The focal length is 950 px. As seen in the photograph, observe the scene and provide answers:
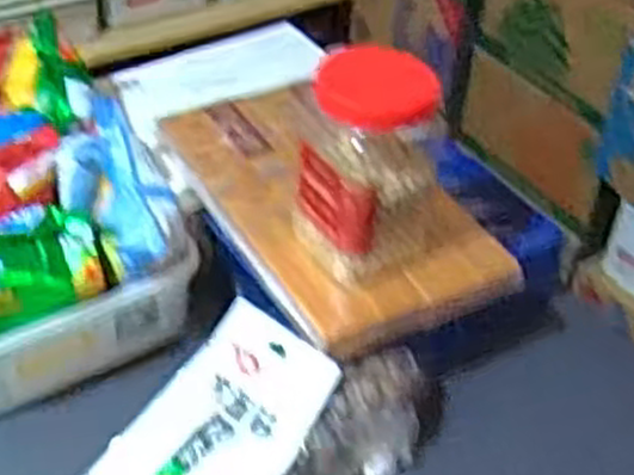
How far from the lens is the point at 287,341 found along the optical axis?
0.769m

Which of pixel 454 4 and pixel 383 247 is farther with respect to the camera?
pixel 454 4

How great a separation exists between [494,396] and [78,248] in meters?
0.431

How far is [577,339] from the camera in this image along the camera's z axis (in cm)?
92.5

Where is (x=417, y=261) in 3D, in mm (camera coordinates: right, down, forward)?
(85, 21, 806)

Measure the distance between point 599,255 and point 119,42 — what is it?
892 millimetres

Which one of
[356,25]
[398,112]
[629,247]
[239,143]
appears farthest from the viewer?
[356,25]

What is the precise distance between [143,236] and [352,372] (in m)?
0.197

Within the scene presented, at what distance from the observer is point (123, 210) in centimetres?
76.6

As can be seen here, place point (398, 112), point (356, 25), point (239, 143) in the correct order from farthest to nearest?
point (356, 25)
point (239, 143)
point (398, 112)

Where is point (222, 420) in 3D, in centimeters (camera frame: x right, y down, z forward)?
(-7.5, 14.6, 75.9)

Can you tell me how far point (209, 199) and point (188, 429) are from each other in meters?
0.212

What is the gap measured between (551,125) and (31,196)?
0.970 metres

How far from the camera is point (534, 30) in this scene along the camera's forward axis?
4.882ft

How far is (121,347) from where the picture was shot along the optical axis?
0.829m

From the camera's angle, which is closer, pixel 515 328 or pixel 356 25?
pixel 515 328

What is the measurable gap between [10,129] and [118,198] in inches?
5.73

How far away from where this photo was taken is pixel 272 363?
0.769m

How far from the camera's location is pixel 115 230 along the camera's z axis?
0.765 metres

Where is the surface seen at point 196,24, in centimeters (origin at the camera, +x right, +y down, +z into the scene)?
(-22.0, -39.0, 173.2)

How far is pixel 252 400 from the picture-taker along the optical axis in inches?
30.05

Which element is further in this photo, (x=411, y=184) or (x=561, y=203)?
(x=561, y=203)

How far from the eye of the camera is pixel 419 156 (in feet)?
2.484
